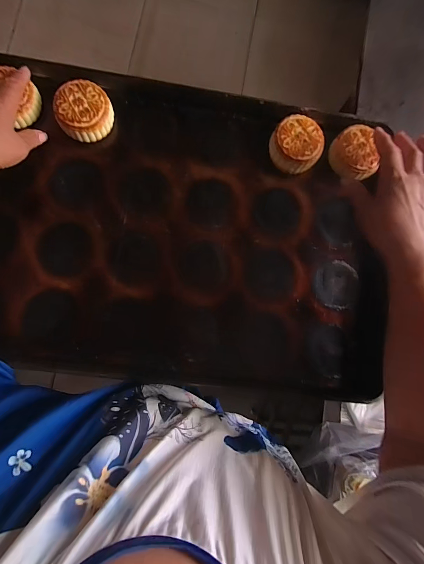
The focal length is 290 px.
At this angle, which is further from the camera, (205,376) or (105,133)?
(105,133)

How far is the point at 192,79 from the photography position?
157.5cm

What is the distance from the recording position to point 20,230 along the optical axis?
0.378 metres

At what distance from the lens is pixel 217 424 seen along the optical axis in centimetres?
34.7

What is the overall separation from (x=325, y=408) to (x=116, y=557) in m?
0.628

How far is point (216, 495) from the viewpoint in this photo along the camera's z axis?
0.784 ft

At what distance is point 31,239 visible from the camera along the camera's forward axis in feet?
1.243

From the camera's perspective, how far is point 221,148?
42.0cm

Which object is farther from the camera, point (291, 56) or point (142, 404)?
point (291, 56)

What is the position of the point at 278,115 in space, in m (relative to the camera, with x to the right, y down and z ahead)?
(0.095, -0.241, 0.420)

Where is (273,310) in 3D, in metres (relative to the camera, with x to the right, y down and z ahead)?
(0.084, 0.041, 0.397)

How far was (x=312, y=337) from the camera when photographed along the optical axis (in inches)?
15.60

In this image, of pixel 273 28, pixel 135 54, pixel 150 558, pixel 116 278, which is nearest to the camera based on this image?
pixel 150 558

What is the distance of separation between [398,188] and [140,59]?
171.0cm

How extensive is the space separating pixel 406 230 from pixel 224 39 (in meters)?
1.856

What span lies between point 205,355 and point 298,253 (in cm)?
19.7

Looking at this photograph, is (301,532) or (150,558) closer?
(150,558)

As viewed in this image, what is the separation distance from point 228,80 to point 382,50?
3.267ft

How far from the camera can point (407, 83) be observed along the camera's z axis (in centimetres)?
80.9

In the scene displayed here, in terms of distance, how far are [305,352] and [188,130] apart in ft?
1.181

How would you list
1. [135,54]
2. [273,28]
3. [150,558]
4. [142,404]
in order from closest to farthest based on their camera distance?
[150,558] < [142,404] < [135,54] < [273,28]

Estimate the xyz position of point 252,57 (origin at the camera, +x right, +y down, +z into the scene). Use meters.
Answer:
(0.225, -1.261, 1.637)

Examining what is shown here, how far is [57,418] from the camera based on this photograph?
0.864 feet
